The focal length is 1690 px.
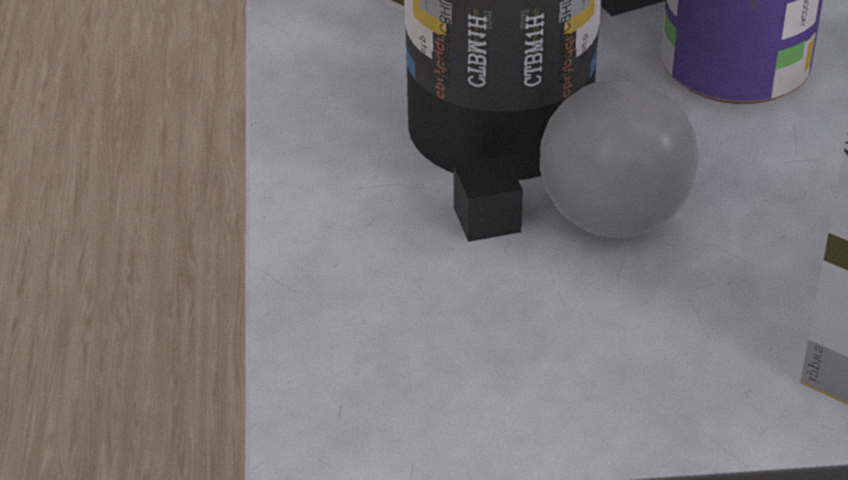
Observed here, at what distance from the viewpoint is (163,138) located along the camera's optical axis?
2281mm

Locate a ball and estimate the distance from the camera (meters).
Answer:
(619, 158), 0.695 meters

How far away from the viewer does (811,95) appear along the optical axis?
81.9 centimetres

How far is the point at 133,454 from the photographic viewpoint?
185.3cm

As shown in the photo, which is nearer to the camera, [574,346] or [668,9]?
[574,346]

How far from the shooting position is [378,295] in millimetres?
716

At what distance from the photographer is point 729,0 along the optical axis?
2.540ft

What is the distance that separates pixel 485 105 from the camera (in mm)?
745

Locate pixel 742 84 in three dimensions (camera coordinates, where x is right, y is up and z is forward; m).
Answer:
(0.152, 0.074, 0.802)

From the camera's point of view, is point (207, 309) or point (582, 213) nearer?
point (582, 213)

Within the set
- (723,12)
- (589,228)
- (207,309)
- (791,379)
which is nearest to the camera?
(791,379)

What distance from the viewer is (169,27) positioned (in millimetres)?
2483

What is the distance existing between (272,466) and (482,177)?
0.168m

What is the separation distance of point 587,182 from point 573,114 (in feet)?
0.099

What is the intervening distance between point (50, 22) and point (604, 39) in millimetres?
1776

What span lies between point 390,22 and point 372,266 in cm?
18.9

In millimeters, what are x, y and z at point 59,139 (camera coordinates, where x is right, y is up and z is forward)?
(-494, 136, 2283)

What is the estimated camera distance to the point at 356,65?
33.21 inches
